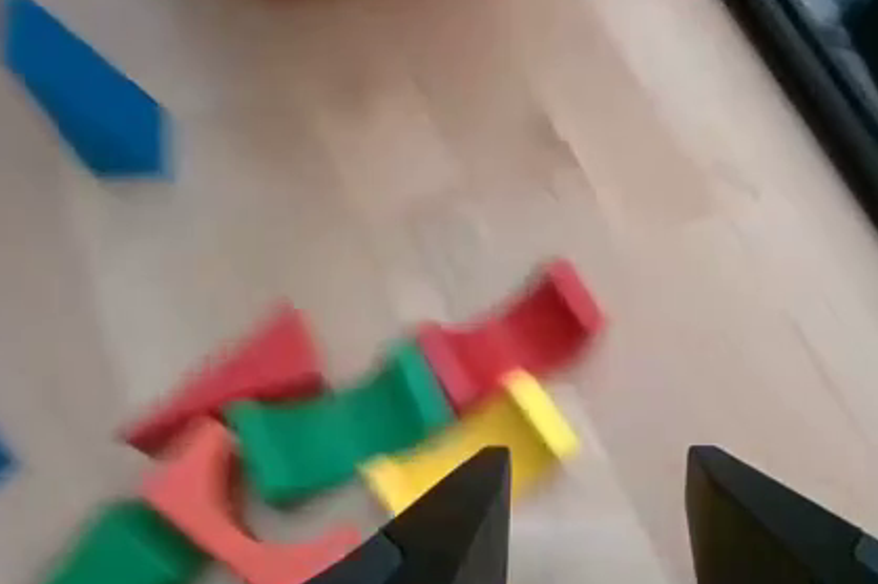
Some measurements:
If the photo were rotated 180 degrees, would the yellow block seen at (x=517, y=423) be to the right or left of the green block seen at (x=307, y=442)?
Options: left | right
left

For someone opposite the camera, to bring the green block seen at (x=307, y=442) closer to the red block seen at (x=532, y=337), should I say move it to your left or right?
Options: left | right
left

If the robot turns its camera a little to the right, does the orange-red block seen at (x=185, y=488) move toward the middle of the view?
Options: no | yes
no

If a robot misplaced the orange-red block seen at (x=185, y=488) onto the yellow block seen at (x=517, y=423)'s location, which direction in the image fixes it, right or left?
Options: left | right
left

